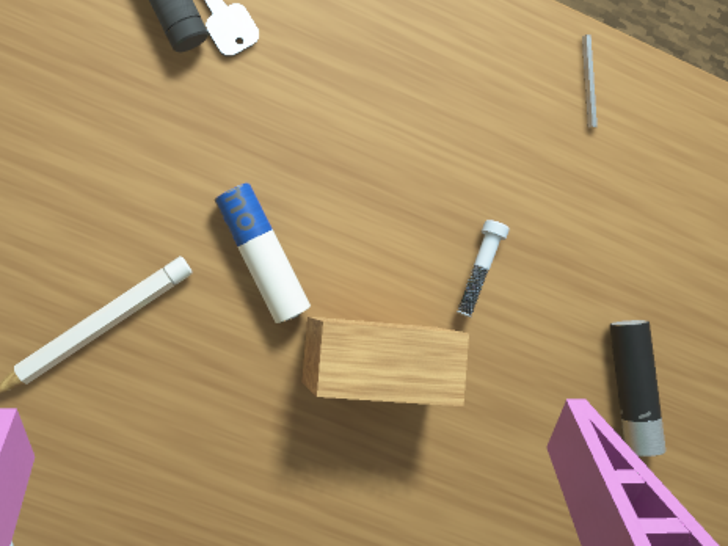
<question>How far to the left or right of where the gripper is pointing is the battery at pixel (262,253)?</question>
<answer>About 0.008 metres to the left.</answer>
<question>Which direction and how far sideways to align the fingertips with the block?</question>
<answer>My estimate is 0.043 metres to the right.</answer>
<question>distance gripper fingertips→the driver bit?</question>
<answer>About 0.289 metres straight-line.</answer>
<question>What is the distance that the fingertips are from the key?</question>
<answer>About 0.241 metres straight-line.</answer>
<question>Distance from the end of the fingers to the pencil at pixel (94,325), please.</question>
<answer>approx 0.192 metres</answer>
